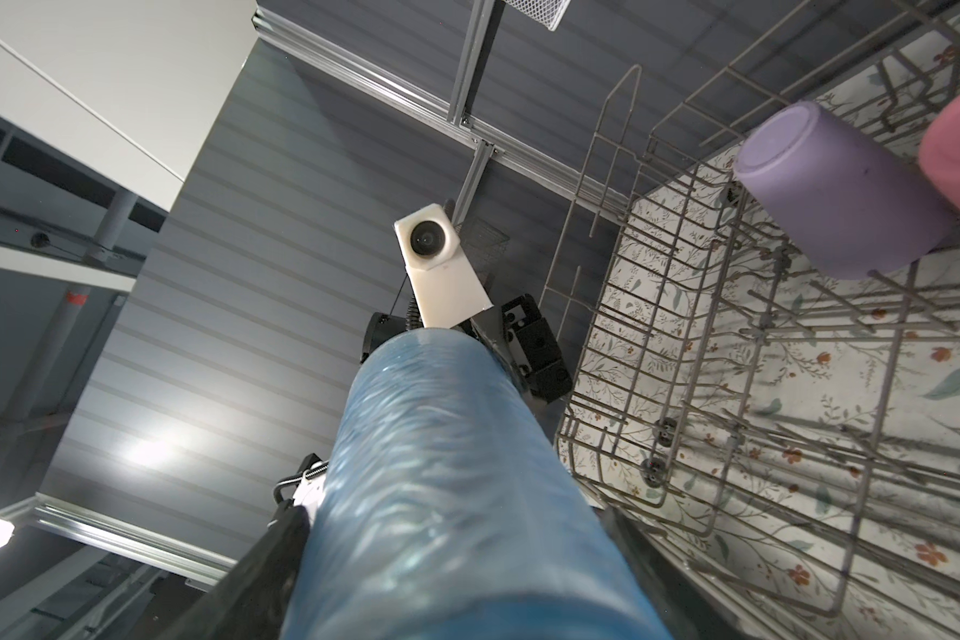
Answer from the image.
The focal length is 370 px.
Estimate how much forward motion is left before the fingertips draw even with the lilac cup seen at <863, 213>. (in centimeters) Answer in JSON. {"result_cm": 20.5}
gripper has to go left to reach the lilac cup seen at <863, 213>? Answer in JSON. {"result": false}
